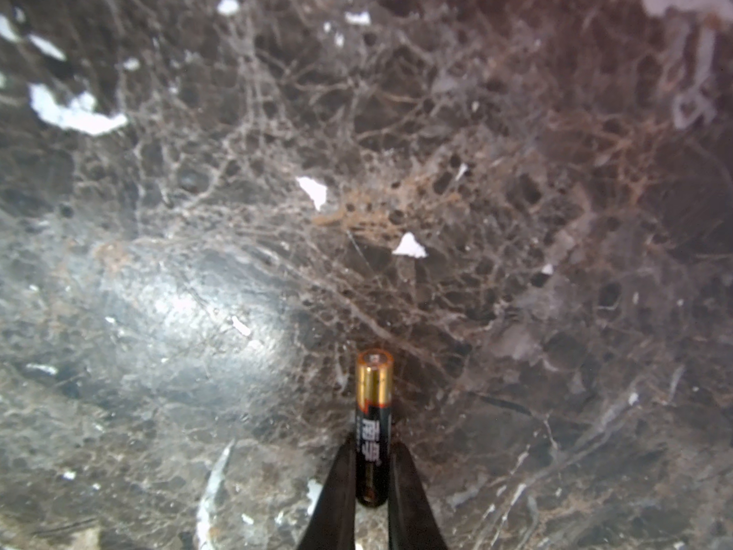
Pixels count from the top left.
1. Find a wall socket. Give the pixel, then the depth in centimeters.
This photo doesn't show any wall socket.
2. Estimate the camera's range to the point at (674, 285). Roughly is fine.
Around 9 centimeters.
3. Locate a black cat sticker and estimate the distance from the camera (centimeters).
I can't spot any black cat sticker.
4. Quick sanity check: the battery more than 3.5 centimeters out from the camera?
Yes
